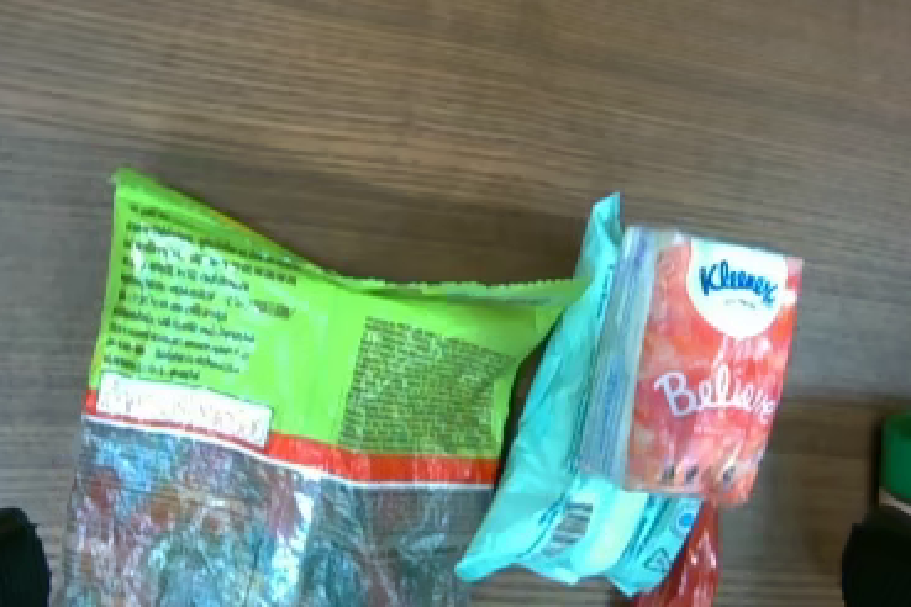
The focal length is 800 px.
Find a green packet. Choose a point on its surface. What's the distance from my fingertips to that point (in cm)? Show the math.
Where the fingertips would meet: pixel (441, 551), depth ≈ 9.5 cm
Green packet: pixel (302, 388), depth ≈ 23.0 cm
Forward = object depth - fingertip depth = 23.0 - 9.5 = 13.5 cm
Right of the fingertips ≈ -4.1 cm
Down from the fingertips ≈ 0.1 cm
Straight-line distance = sqrt(forward^2 + right^2 + down^2) = sqrt(13.5^2 + (-4.1)^2 + 0.1^2) = 14.1 cm
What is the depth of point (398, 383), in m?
0.237
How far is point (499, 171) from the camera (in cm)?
27.4
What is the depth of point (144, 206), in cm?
22.2
